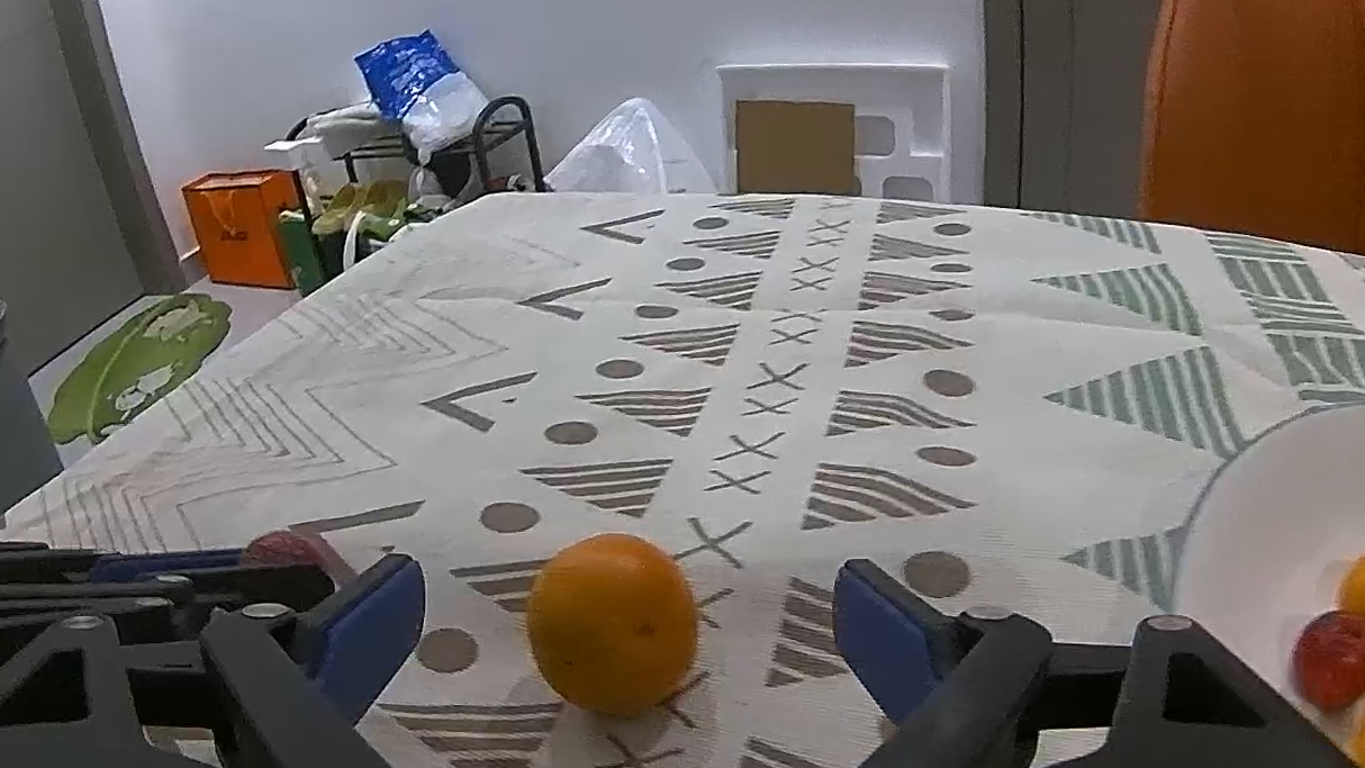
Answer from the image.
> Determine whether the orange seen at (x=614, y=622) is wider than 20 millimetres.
yes
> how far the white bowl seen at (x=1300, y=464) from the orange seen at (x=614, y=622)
roughly 187 millimetres
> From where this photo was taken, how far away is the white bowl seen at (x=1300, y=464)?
roughly 171 millimetres
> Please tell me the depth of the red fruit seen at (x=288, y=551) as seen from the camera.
roughly 204 millimetres
